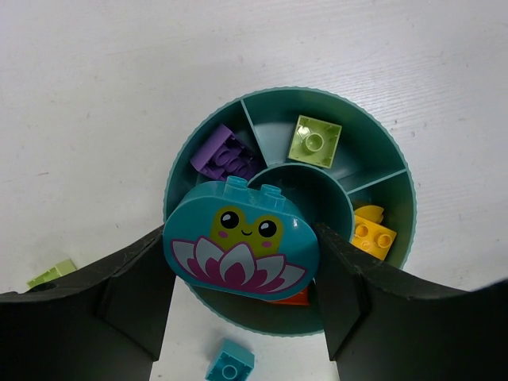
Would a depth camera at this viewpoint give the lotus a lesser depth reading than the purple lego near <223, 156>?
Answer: yes
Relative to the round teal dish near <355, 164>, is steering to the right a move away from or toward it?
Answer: toward
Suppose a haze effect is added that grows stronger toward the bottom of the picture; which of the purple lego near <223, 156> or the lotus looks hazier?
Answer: the lotus
